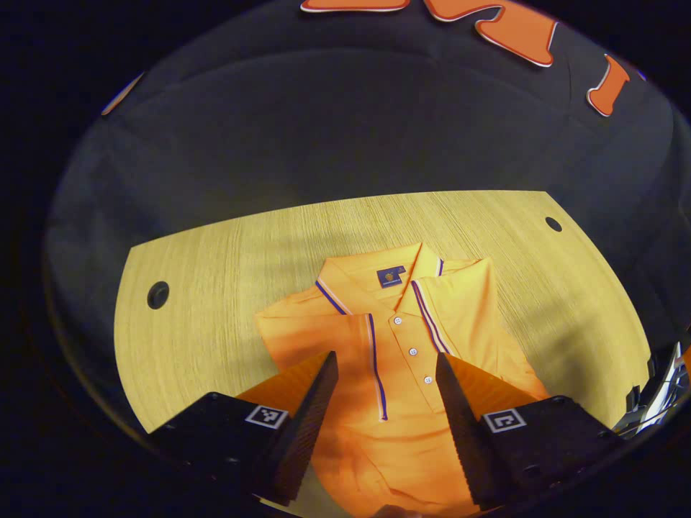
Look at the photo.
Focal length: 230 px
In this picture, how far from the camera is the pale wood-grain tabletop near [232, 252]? 363 mm
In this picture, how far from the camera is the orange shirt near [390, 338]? 262 mm
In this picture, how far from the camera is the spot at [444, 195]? 453 mm
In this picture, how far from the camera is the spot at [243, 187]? 364 mm
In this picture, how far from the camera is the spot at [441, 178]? 434 mm
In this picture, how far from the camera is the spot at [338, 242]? 368 mm
